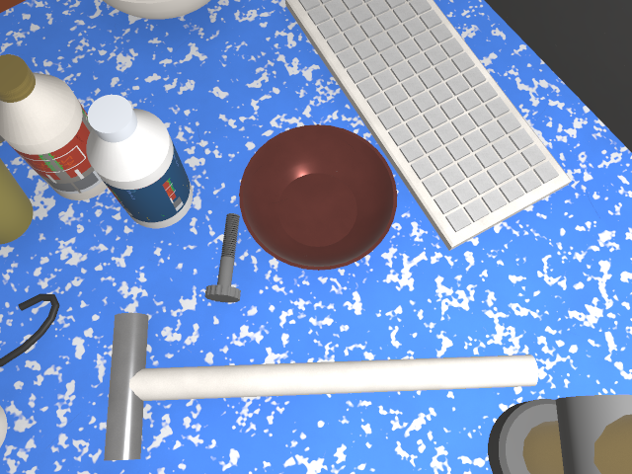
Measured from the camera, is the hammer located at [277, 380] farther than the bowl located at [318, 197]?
no

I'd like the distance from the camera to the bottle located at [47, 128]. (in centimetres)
approx. 43.2 centimeters

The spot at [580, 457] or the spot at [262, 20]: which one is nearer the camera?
the spot at [580, 457]

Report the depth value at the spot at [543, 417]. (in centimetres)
approx. 44.4 centimeters

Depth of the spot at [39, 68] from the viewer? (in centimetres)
approx. 57.7 centimeters

